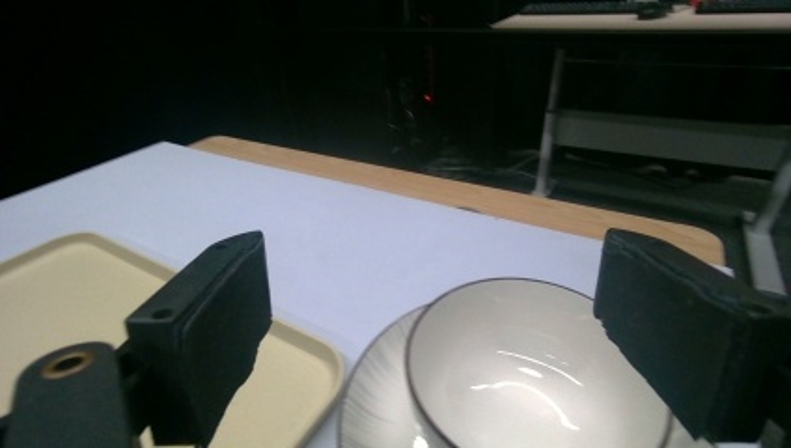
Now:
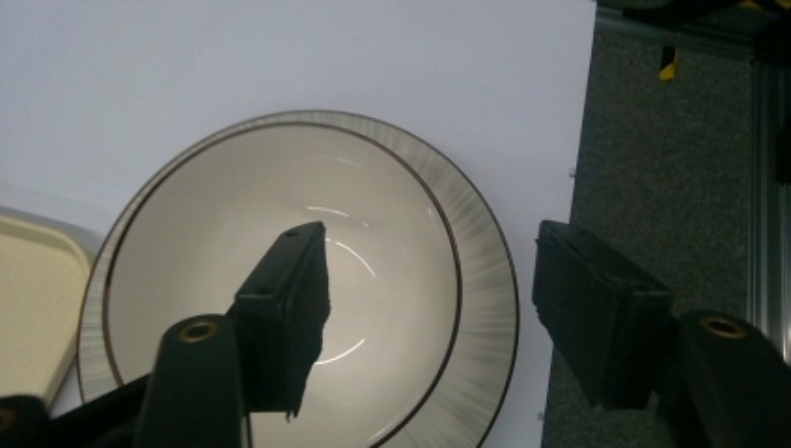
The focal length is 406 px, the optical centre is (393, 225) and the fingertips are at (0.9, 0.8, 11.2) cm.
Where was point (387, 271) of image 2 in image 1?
[579, 418]
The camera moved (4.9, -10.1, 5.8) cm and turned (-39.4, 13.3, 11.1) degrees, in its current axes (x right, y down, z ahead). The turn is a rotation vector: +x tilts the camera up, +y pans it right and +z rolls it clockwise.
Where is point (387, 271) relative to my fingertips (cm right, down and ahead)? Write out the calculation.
Match in image 1: (579, 418)
Lens distortion: small
Without the rotation = (579, 418) rotated by (39.4, -13.3, -11.1) degrees = (469, 95)
Parallax in y = 95 − 271 = -176 px
Pixels from centre = 95 − 225 = -130 px
Depth = (focal length × move down − pixels from centre × move ahead) / parallax = (406 × (-10.1) − (-130) × 5.8) / (-176) = (-4100.6 − (-754)) / (-176) = -3346.6 / (-176) = 19.0 cm
Right of the camera = (x − centre x) × depth / focal length = (387 − 393) × 19.0 / 406 = -0.3 cm
Down from the camera = (y − centre y) × depth / focal length = (271 − 225) × 19.0 / 406 = 2.2 cm
From the fingertips = (right, down, depth) − fingertips = (-0.3, 2.2, 19.0) − (0.9, 0.8, 11.2) = (-1.2, 1.4, 7.8) cm
Would the fingertips close on that exact spot? no
